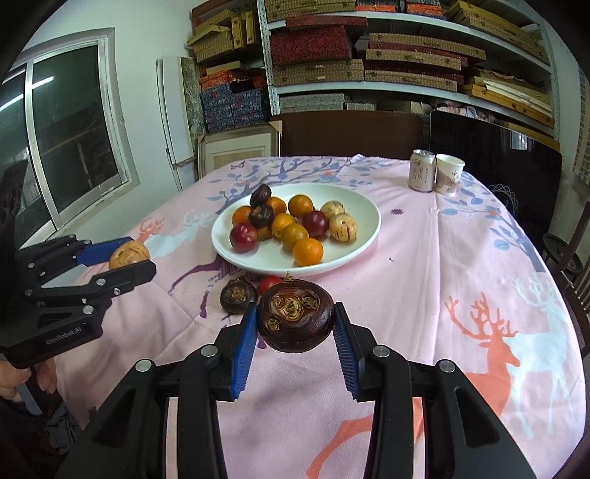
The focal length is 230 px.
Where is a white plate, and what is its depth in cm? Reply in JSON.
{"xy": [269, 258], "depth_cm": 30.5}
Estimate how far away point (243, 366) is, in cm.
7.9
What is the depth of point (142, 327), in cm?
22.7
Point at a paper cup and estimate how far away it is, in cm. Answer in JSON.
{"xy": [449, 167], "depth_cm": 38.6}
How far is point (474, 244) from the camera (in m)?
0.274
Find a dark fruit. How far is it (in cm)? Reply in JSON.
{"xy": [242, 235], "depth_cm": 30.1}
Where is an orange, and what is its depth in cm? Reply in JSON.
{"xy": [308, 251], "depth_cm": 26.5}
